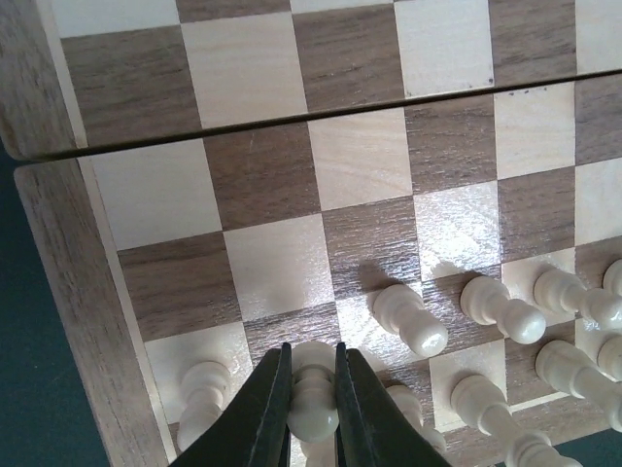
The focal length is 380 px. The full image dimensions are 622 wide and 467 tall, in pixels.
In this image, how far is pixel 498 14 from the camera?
0.117m

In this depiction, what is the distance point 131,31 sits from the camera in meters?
0.100

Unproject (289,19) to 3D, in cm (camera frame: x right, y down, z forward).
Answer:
(-0.7, -6.0, 10.6)

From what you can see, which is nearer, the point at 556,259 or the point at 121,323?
the point at 121,323

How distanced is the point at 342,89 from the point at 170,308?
84mm

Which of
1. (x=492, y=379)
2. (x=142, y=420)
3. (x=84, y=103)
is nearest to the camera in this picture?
(x=84, y=103)

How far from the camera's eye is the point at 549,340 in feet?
0.478

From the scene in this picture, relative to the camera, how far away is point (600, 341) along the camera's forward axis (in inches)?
5.92

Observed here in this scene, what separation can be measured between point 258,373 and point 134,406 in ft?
0.227

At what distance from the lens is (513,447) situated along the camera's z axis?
113 mm

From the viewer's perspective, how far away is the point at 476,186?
0.126 meters

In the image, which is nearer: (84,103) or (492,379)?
(84,103)

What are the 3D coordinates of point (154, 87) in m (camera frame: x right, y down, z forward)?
(-0.043, -0.041, 0.103)

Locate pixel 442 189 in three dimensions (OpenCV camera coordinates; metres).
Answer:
(0.042, -0.015, 0.124)

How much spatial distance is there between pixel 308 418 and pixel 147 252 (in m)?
0.066

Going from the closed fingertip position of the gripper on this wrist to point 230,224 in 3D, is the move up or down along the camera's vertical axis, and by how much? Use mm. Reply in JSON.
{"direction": "up", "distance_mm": 37}

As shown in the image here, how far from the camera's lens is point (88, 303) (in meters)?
0.111

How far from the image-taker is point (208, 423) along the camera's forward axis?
0.324 ft

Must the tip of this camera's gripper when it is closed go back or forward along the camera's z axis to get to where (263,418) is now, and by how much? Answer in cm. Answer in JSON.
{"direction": "back", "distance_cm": 3.6}

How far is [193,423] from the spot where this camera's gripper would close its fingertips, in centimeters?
3.5

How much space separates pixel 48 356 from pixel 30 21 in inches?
4.27

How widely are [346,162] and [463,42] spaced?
0.052 m

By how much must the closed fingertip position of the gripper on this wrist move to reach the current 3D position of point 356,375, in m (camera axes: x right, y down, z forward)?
(0.008, -0.006, -0.022)

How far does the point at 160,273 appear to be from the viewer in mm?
113

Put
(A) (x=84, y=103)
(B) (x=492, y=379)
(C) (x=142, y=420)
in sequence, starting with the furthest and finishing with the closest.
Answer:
(B) (x=492, y=379) > (C) (x=142, y=420) > (A) (x=84, y=103)

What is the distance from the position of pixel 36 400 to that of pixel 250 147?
123 millimetres
